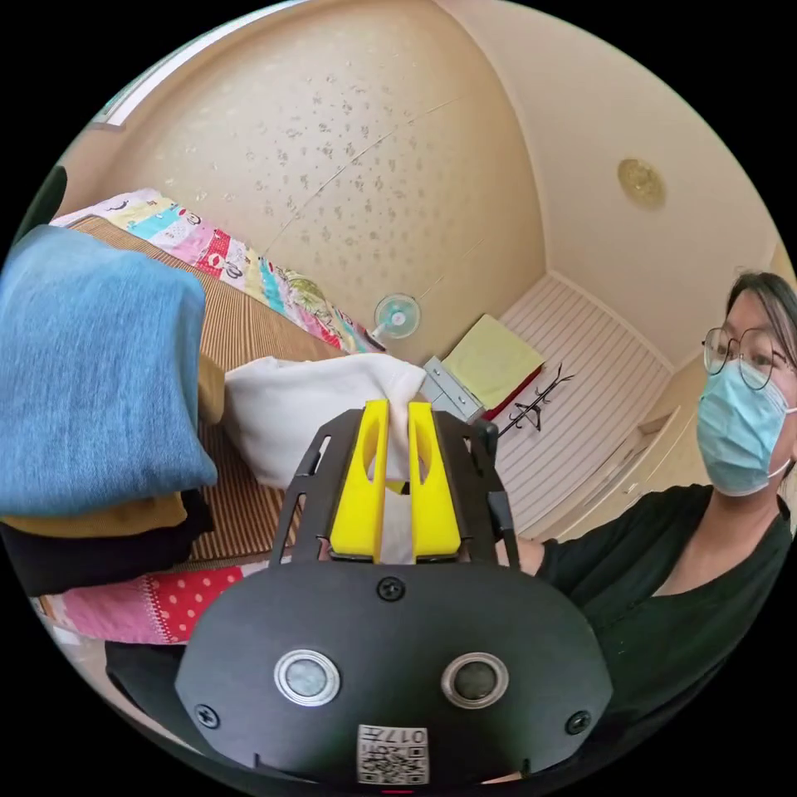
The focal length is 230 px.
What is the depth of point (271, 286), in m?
0.962
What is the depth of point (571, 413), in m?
2.312
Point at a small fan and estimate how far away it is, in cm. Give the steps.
Location: (397, 316)
Opposite edges: (374, 316), (419, 316)
Apparent span = 419 - 374 = 45 px
Physical span ≈ 34.5 cm
Distance = focal length × physical span / apparent span = 230 × 34.5 / 45 = 176.3 cm
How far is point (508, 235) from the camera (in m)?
1.927
